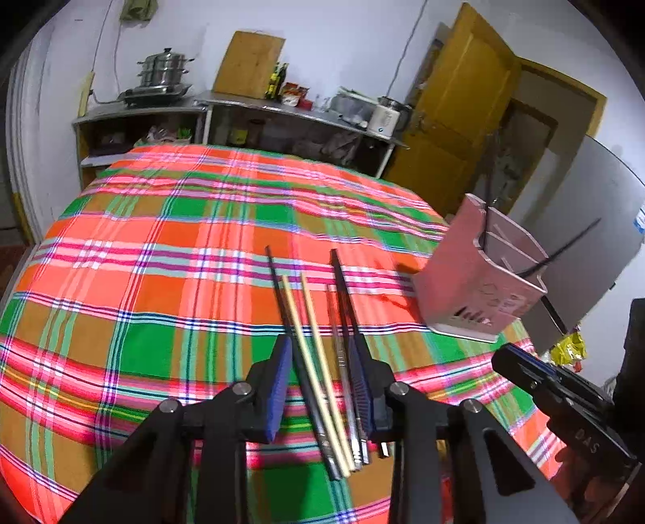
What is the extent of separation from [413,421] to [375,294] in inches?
8.67

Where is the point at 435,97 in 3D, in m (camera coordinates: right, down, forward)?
(0.726, -1.112, 1.107)

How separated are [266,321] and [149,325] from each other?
3.98 inches

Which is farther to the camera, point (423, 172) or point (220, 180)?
point (423, 172)

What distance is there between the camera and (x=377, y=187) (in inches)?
22.19

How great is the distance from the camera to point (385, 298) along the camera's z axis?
0.28m

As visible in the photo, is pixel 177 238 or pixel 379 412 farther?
pixel 177 238

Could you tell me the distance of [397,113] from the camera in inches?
42.57

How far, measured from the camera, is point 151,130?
842 mm

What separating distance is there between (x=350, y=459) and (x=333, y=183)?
46.5 centimetres

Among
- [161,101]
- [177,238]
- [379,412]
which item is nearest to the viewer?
[379,412]

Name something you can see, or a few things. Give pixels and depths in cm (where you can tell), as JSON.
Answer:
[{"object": "plaid tablecloth", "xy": [161, 250], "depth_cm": 21.6}, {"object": "metal shelf", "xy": [282, 109], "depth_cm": 98.8}, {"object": "yellow door", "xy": [456, 121], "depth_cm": 125.3}, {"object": "steamer pot", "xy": [161, 73]}, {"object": "grey fridge", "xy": [582, 223]}]

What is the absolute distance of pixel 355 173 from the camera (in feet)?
1.91

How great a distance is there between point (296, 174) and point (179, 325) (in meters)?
0.38

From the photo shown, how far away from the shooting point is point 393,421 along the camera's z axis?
0.06 m

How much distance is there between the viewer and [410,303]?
11.24 inches

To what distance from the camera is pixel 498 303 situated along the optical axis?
23.0 cm

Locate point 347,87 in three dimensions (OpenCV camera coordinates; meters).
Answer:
(0.192, -1.246, 1.277)
